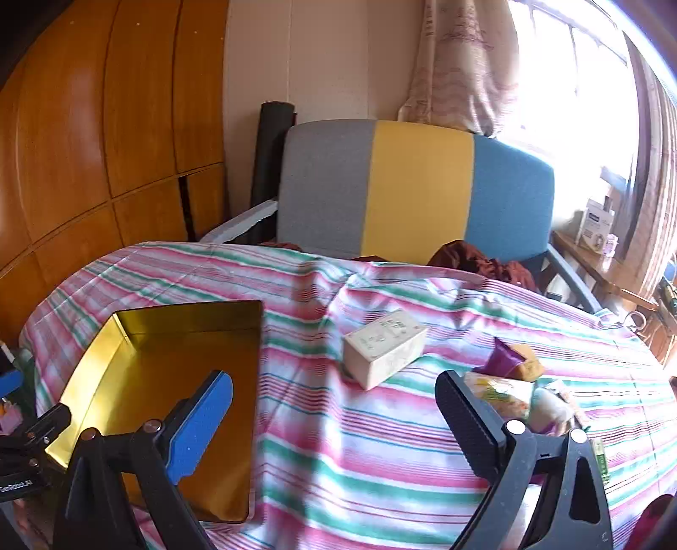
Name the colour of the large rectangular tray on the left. Gold
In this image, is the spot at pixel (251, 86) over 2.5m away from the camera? nope
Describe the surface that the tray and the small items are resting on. They are resting on a surface covered with a striped cloth.
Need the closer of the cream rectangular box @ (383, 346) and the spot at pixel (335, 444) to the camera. the spot at pixel (335, 444)
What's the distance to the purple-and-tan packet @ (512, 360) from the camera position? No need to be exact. approximately 0.27m
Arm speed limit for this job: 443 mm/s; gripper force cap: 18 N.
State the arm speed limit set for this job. 443 mm/s
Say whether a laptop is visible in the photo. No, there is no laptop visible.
